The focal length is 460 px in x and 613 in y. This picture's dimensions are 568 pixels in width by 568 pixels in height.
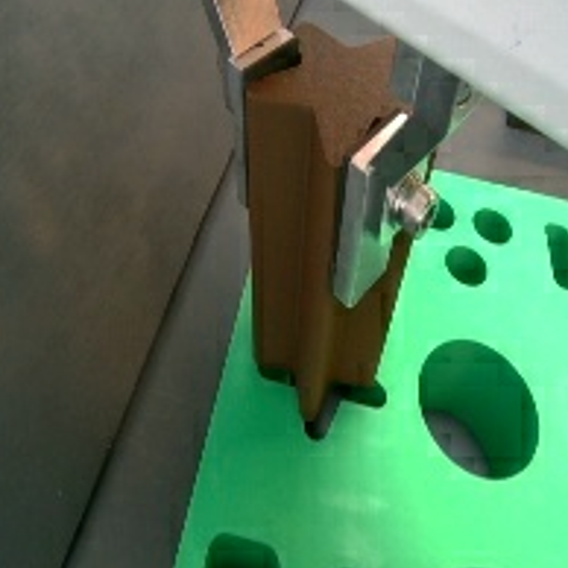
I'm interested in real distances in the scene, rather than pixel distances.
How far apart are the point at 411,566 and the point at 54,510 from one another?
155 mm

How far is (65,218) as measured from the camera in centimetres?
23.4

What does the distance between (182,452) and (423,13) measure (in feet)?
0.653

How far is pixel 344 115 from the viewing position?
0.128 meters

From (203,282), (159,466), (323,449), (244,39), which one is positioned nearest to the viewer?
(244,39)

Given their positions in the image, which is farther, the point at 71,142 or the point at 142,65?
the point at 142,65

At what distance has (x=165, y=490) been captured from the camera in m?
0.223

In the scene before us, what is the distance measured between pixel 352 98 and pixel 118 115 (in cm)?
18.6

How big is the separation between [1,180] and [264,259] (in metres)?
0.138

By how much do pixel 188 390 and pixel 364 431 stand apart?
10.7cm

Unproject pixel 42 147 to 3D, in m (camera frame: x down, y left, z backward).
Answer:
(-0.051, 0.122, -0.231)

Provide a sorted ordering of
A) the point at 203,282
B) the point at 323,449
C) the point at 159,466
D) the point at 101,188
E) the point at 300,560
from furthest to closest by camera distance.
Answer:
the point at 203,282 > the point at 101,188 > the point at 159,466 > the point at 323,449 > the point at 300,560

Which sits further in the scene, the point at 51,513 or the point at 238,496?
the point at 51,513

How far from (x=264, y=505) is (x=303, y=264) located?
72 millimetres

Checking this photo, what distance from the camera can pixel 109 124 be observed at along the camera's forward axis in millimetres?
266

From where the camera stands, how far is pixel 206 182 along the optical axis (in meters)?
0.321

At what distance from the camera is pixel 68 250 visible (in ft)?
0.759

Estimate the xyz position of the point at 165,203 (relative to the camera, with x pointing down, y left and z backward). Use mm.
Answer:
(-37, 74, -288)

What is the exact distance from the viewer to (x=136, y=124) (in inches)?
11.06

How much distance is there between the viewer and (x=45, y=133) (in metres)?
0.234

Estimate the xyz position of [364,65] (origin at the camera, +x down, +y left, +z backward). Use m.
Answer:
(-0.049, -0.024, -0.141)

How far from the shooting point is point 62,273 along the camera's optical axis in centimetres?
22.7

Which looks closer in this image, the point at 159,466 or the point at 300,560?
the point at 300,560
